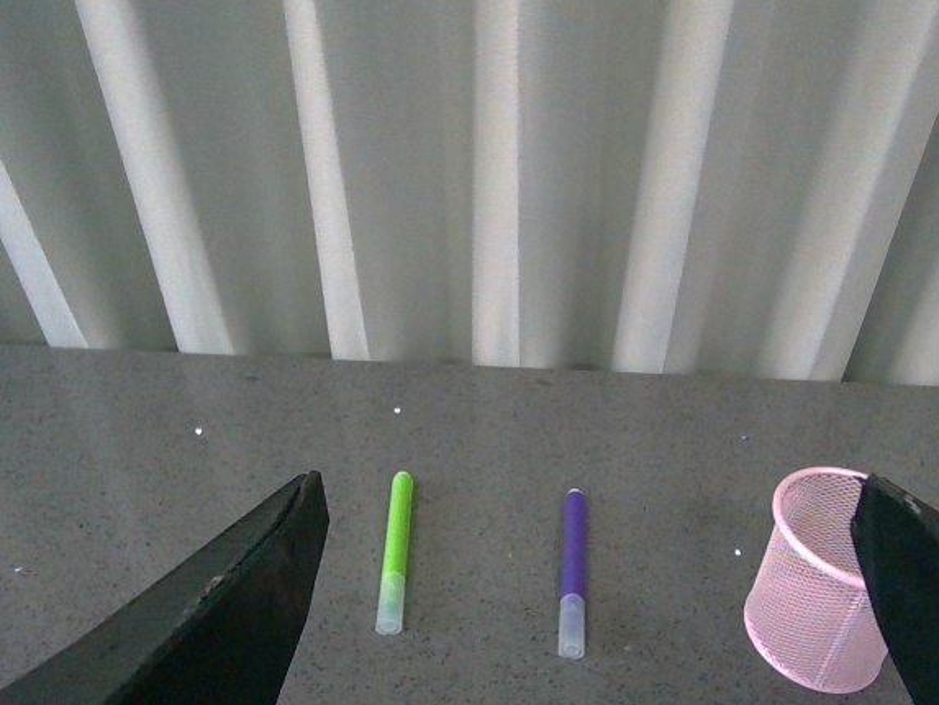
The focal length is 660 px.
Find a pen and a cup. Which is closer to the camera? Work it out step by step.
Pen: at (574, 571), depth ~ 43.3 cm
Cup: at (807, 584), depth ~ 34.4 cm
Compare the depths: 34.4 < 43.3
Closer: cup
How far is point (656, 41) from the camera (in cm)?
51.9
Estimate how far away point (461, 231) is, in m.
0.621
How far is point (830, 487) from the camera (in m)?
0.393
